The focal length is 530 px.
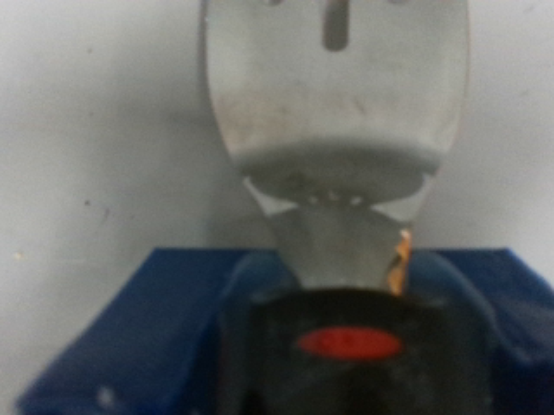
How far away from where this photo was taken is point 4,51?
178 millimetres
